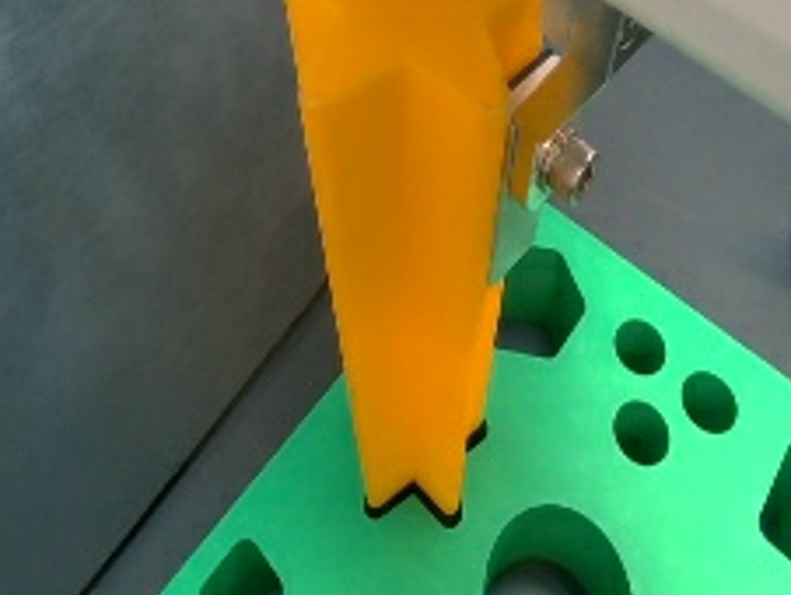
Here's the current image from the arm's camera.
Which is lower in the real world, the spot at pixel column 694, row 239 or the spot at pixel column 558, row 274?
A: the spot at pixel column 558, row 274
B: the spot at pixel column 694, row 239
B
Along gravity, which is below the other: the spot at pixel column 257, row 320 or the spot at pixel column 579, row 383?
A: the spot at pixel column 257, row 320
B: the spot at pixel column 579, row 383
A
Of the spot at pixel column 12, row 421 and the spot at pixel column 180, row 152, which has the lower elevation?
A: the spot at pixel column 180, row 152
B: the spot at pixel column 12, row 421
B
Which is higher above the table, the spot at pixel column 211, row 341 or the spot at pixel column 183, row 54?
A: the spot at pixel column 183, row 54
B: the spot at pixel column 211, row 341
A
